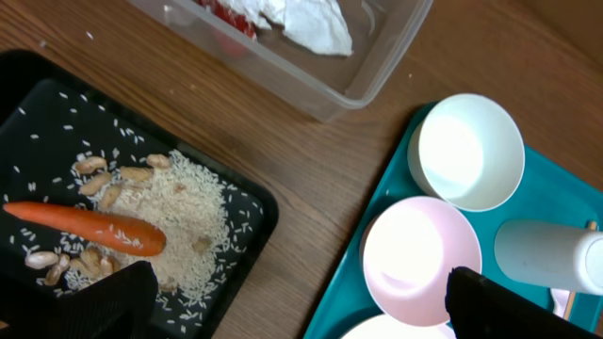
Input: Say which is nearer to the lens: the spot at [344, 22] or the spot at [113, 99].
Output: The spot at [113, 99]
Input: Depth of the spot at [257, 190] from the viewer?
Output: About 0.306 m
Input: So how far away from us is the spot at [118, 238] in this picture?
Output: About 0.262 m
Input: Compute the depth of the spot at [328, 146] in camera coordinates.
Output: About 0.334 m
